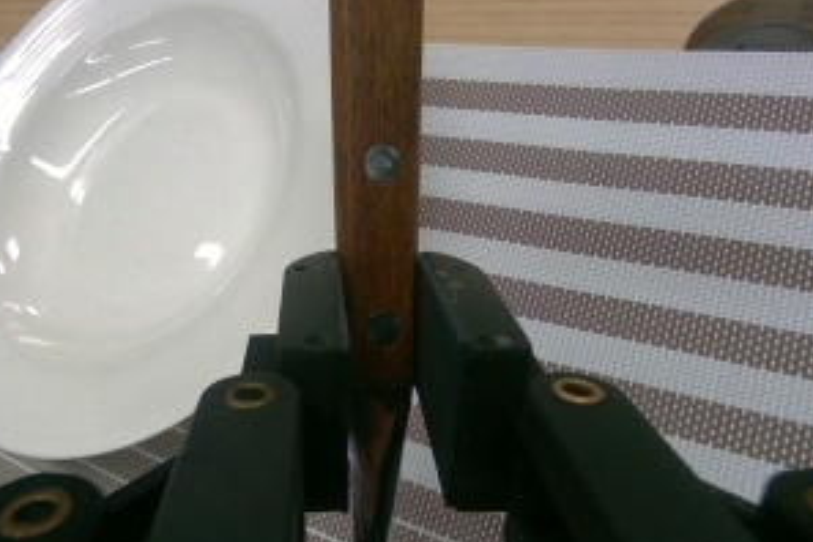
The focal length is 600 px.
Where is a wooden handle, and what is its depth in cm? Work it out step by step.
Pixel: (368, 157)
Endpoints: (335, 188), (417, 188)
Size in the image = 417 − 335 = 82 px
Actual size ≈ 1.2 cm
Distance = focal length × actual size / size in the image = 600 × 1.2 / 82 = 8.8 cm
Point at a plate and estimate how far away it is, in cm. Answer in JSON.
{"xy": [130, 201], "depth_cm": 24.9}
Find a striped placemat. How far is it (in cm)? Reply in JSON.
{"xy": [672, 190], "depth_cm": 17.1}
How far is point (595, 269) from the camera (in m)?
0.17
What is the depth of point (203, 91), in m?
0.25
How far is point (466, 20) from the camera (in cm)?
24.0
